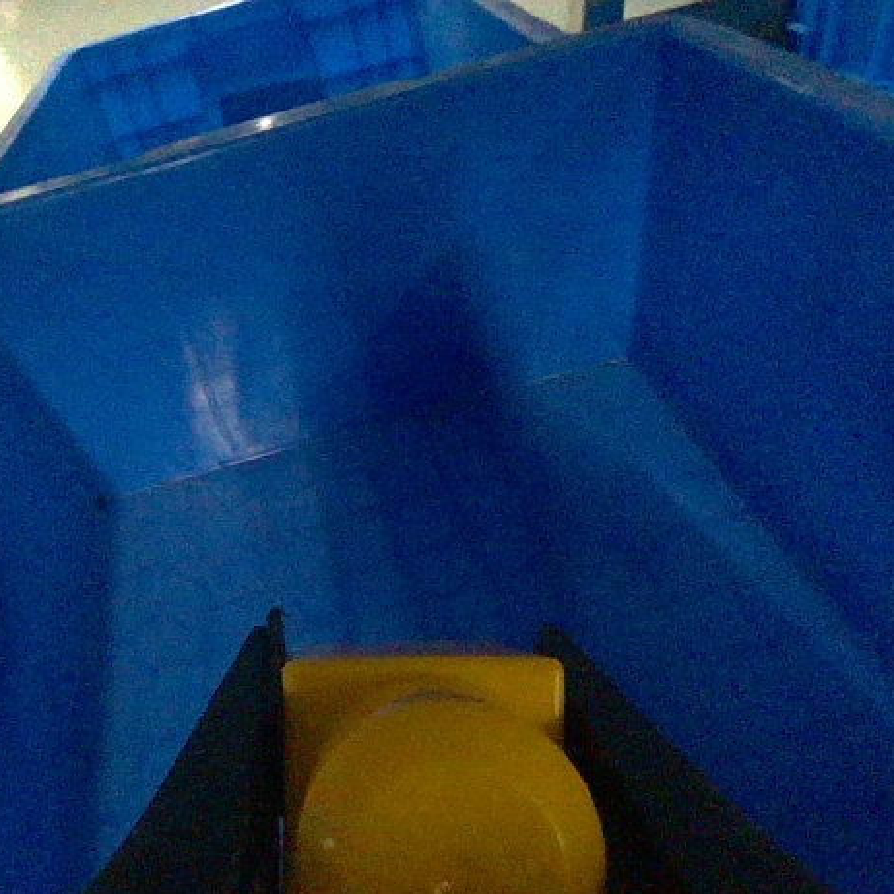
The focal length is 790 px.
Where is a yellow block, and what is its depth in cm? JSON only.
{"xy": [443, 817], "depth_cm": 6.8}
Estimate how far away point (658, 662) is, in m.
0.30
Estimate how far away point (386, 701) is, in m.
0.08
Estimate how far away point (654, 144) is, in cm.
34.6
